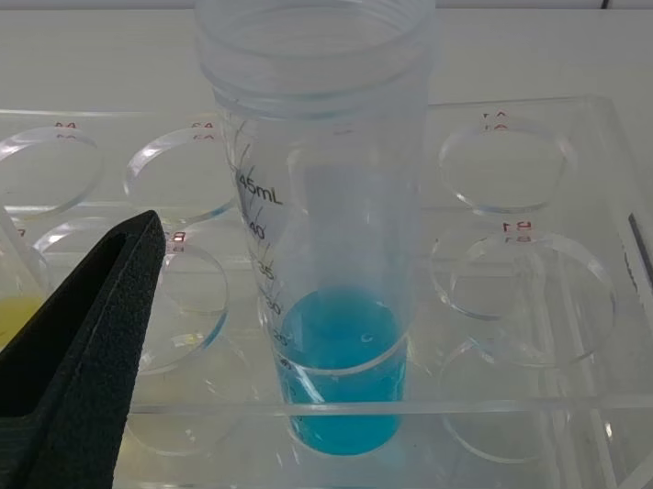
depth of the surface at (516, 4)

I'd say 13.3 inches.

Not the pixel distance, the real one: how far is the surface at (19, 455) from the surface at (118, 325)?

Just about 1.1 inches.

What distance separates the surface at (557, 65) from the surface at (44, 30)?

Approximately 11.3 inches.

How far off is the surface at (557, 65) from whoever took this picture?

It's 11.8 inches away.

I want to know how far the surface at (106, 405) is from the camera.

It's about 3.5 inches away.

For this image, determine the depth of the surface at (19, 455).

The surface at (19, 455) sits about 2.7 inches away.

